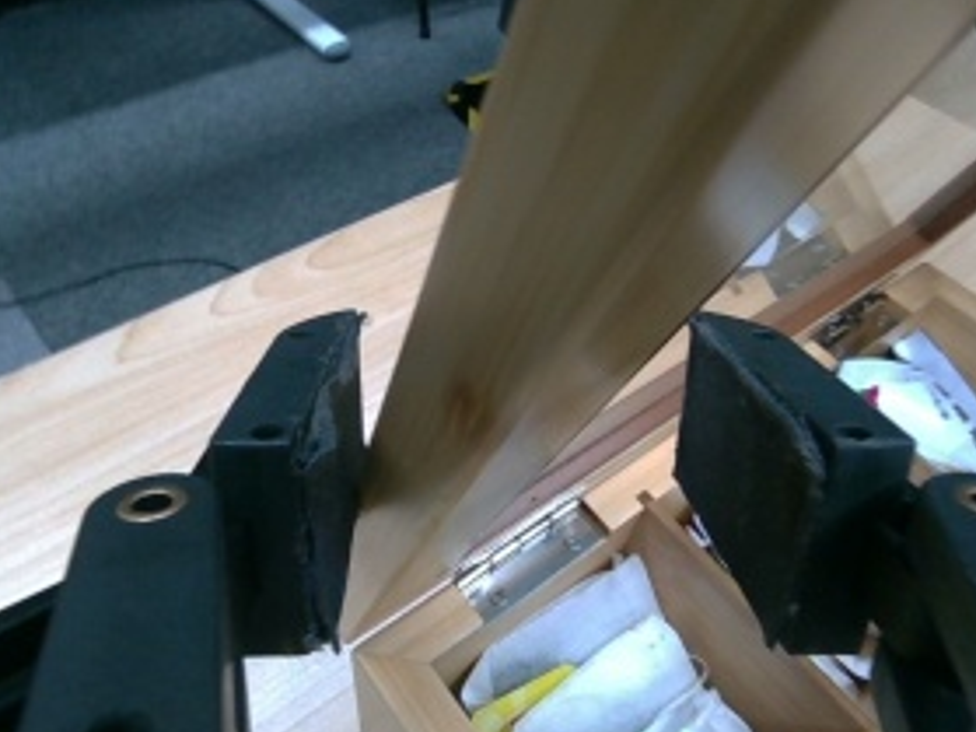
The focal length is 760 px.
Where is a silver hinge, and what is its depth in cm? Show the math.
Location: (515, 565)
Edge pixels: (470, 597), (587, 513)
Size in pixels = sqrt((587 - 470)^2 + (597 - 513)^2) = 144 px
Physical size ≈ 3.6 cm
Depth = focal length * physical size / size in pixels = 760 * 3.6 / 144 = 19.0 cm
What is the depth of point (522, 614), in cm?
18.5
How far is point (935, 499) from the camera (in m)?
0.069
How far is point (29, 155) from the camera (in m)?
1.381
